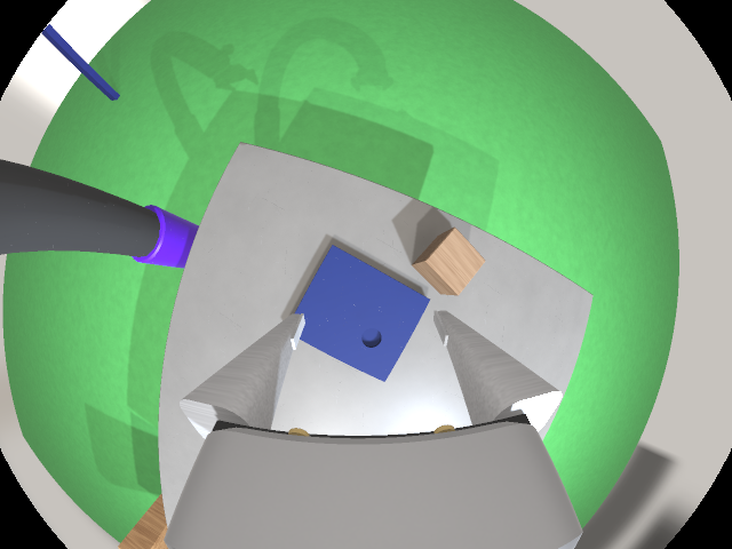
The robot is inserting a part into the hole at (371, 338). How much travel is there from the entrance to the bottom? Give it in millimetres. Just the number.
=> 7
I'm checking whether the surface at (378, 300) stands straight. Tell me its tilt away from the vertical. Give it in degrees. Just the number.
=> 90
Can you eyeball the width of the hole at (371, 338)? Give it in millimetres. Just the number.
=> 25
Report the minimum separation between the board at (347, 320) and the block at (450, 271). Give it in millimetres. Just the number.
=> 18
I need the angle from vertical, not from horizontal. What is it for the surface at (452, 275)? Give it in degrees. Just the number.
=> 90
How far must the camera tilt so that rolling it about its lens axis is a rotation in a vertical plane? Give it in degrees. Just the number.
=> 84
